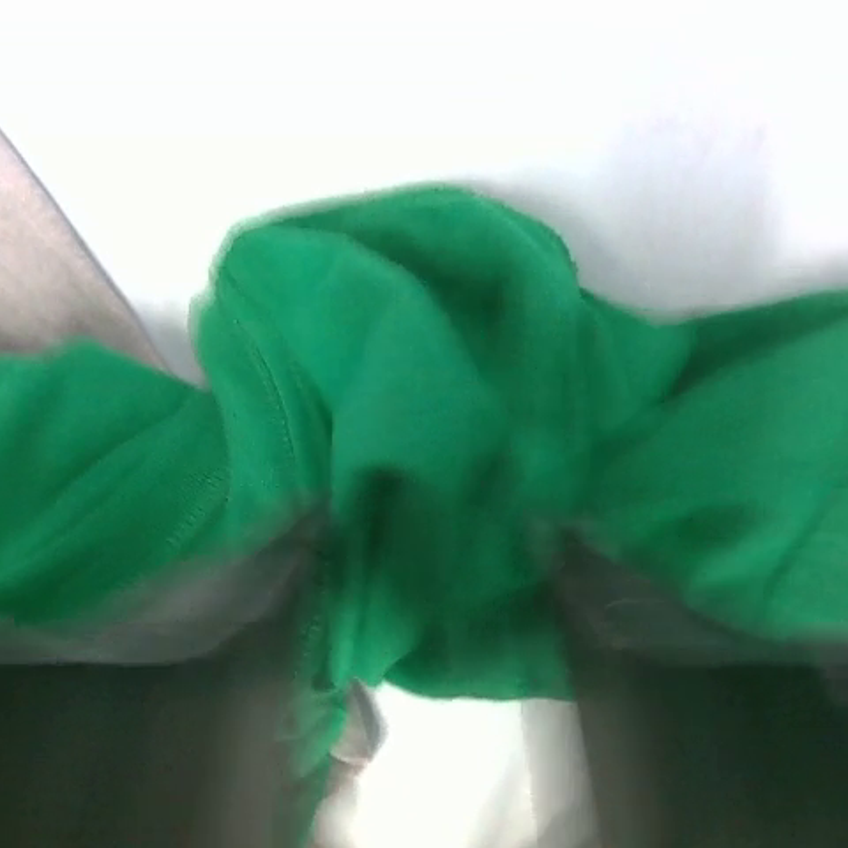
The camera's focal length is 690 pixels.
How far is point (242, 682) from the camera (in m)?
0.087
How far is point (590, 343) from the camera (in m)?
0.158
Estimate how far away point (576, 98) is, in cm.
16.6
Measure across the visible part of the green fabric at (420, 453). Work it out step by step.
Real size ≈ 12.5 cm
Endpoints: (412, 687), (430, 187)
Size in pixels = √((430 − 412)² + (687 − 187)²) = 500 px
